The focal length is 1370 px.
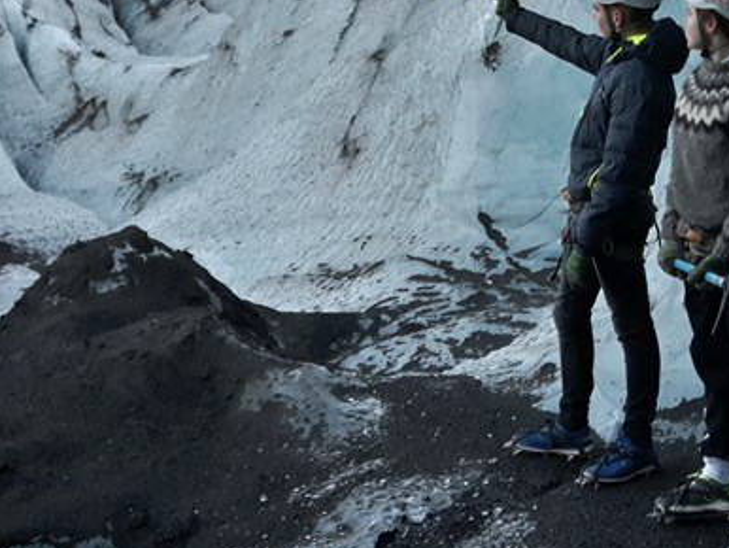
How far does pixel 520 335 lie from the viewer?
832 centimetres

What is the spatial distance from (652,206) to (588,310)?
47cm

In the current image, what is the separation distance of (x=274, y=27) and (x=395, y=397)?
7424 millimetres

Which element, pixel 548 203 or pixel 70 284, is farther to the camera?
pixel 548 203

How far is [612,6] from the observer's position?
4.55m

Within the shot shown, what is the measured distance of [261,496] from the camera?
576cm

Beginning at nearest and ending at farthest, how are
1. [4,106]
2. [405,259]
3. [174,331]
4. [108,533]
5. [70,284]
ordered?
[108,533] < [174,331] < [70,284] < [405,259] < [4,106]

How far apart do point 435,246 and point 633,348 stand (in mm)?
5707

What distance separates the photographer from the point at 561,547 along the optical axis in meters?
4.47

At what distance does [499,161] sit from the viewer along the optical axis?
35.2 feet

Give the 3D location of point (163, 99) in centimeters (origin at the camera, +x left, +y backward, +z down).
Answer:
(217, -1462, -189)

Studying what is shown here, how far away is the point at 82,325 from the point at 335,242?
3.45 m

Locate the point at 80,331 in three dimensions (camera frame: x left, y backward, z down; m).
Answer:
(1.65, -7.98, 0.33)

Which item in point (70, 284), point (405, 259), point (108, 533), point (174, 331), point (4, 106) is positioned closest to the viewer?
point (108, 533)

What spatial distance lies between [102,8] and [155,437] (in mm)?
13359

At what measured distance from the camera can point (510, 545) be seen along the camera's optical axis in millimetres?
4621

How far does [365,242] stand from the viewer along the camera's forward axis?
10.9m

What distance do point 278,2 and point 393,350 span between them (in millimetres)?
6275

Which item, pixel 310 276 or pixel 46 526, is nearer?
pixel 46 526

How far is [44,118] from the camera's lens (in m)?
15.4

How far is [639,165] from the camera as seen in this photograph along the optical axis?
4.51 meters

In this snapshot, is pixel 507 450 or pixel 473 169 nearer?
pixel 507 450

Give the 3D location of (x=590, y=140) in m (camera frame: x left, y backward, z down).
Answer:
(-0.78, -4.69, -0.46)
